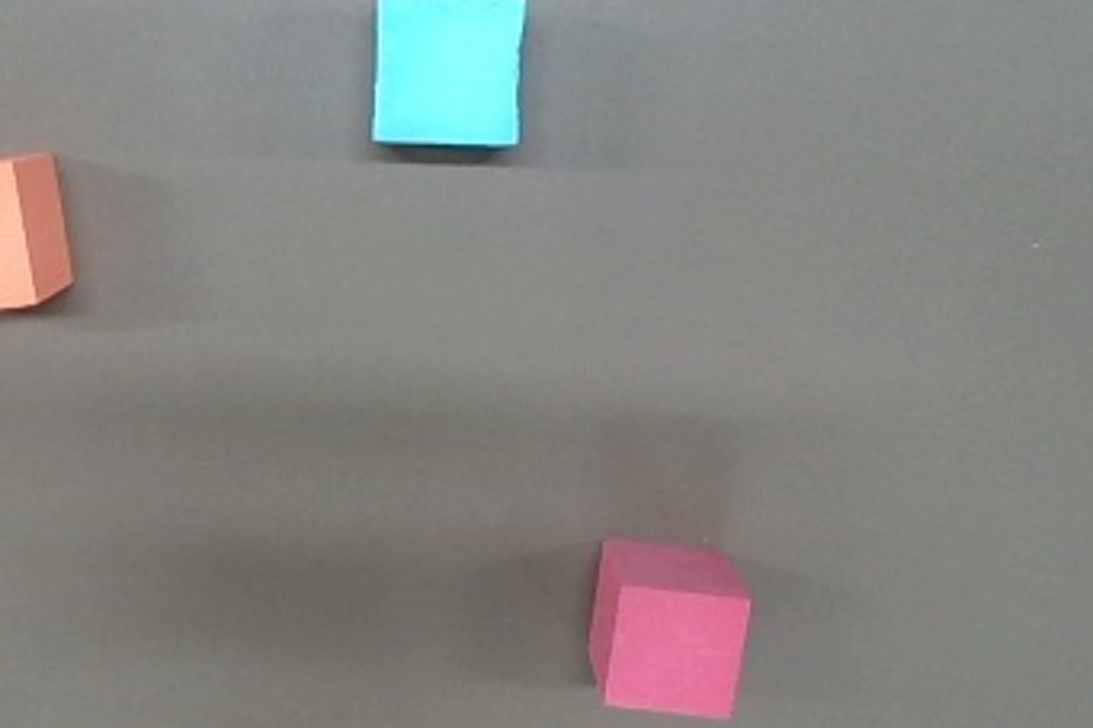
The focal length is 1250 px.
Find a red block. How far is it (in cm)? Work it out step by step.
Pixel: (668, 601)
Edges: (659, 709), (679, 546)
Apparent span = sqrt((679 - 659)**2 + (709 - 546)**2) = 164 px
Real span ~ 7.5 cm
Depth = focal length * real span / apparent span = 1250 * 7.5 / 164 = 57.2 cm
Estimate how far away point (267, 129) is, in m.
0.571
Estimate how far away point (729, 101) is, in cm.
55.9
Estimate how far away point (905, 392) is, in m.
0.582
